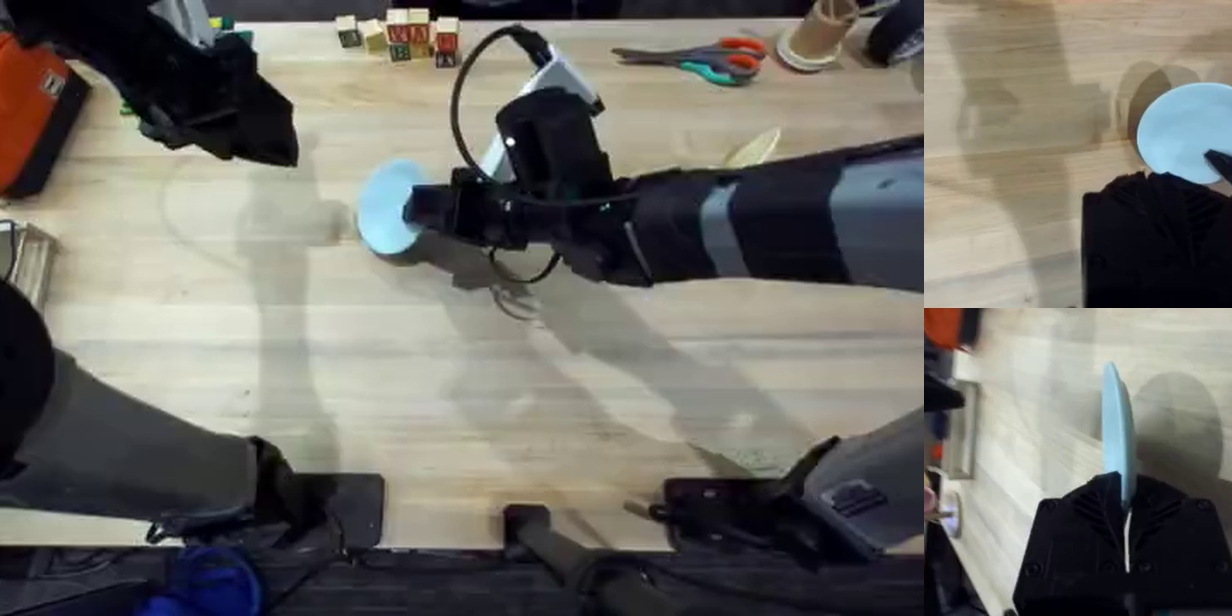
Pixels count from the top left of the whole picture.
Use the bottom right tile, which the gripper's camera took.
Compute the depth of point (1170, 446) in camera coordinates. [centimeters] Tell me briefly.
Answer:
The range from the camera to point (1170, 446) is 23.5 centimeters.
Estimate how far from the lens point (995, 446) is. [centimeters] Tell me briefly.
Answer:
Along the camera's viewing axis, point (995, 446) is 54.0 centimeters out.
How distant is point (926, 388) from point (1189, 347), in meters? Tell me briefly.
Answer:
The Euclidean distance from point (1189, 347) to point (926, 388) measures 0.186 meters.
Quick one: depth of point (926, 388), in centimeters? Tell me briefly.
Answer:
The distance from the camera to point (926, 388) is 22.7 centimeters.
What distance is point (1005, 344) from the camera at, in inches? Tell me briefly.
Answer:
In this image, the depth of point (1005, 344) is roughly 20.2 inches.
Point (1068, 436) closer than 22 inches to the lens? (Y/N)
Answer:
Y
